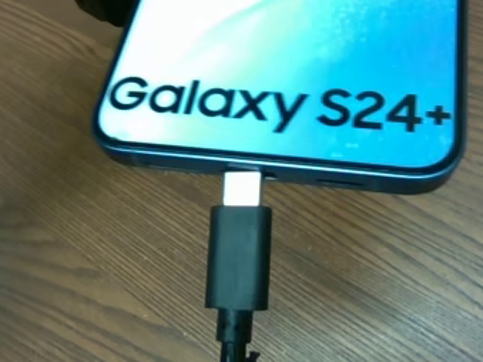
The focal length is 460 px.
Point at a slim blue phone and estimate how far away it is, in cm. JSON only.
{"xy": [287, 76], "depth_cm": 9.5}
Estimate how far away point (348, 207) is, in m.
0.312
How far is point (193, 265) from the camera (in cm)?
32.8
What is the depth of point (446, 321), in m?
0.276
